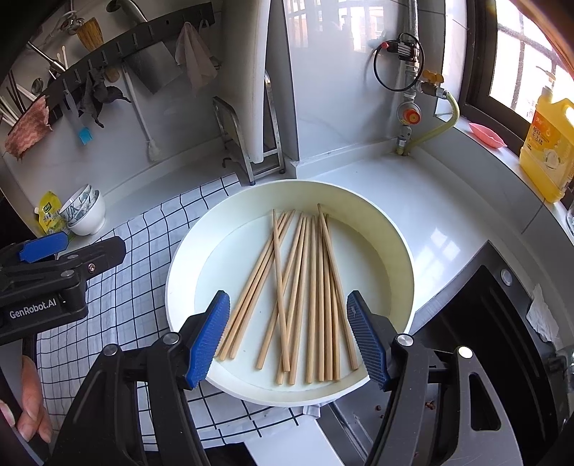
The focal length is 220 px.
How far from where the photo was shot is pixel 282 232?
0.330 meters

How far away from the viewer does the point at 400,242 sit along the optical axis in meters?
0.241

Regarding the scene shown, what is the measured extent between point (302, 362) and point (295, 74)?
410mm

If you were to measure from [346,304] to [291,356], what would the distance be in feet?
0.310

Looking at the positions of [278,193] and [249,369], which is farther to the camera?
[278,193]

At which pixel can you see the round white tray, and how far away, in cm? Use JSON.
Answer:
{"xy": [402, 251], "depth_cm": 23.8}

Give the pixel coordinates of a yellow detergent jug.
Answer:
(547, 143)

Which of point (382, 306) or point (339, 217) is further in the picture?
point (339, 217)

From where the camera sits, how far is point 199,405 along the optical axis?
20.7 cm

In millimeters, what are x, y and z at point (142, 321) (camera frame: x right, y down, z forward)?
(-235, 125, 285)

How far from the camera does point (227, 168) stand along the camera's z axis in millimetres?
504

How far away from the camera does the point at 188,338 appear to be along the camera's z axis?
0.076 meters

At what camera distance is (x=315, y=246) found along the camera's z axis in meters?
0.309

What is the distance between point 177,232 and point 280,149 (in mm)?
261

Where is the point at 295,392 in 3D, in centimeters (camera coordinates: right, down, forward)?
(0.8, 15.7, 19.7)

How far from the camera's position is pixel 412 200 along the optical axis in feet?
1.270

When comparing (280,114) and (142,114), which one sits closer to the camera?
(280,114)

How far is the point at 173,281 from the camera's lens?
0.790 ft

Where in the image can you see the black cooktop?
(484, 323)

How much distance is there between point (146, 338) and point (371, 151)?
590mm
